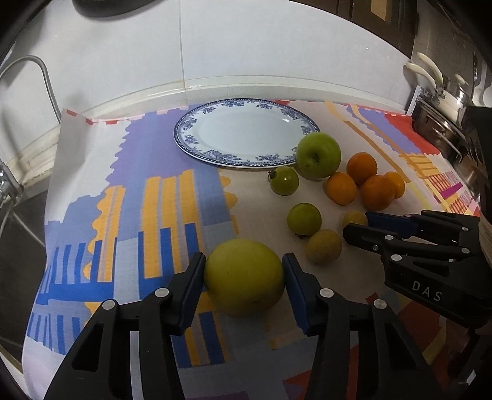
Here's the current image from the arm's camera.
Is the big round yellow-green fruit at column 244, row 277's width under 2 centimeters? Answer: no
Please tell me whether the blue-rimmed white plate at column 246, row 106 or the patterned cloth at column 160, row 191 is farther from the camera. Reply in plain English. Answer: Comparing the blue-rimmed white plate at column 246, row 106 with the patterned cloth at column 160, row 191, the object at greater depth is the blue-rimmed white plate.
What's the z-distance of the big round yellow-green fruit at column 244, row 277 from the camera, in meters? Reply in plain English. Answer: The distance between the lens and the big round yellow-green fruit at column 244, row 277 is 0.093 meters.
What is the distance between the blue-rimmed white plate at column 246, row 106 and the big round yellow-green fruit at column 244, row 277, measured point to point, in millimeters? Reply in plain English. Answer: The estimated distance from the big round yellow-green fruit at column 244, row 277 to the blue-rimmed white plate at column 246, row 106 is 319 millimeters.
